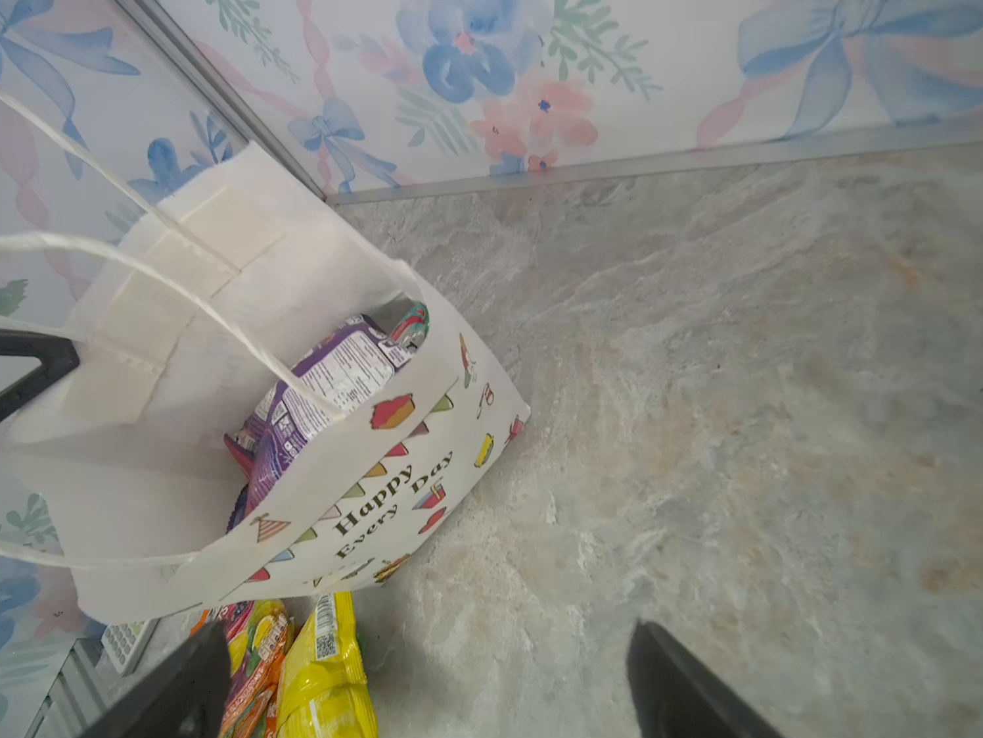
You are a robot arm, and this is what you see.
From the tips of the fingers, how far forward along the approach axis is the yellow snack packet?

0.120 meters

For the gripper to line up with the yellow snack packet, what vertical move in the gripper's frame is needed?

Down by 0.242 meters

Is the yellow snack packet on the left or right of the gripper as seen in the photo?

Left

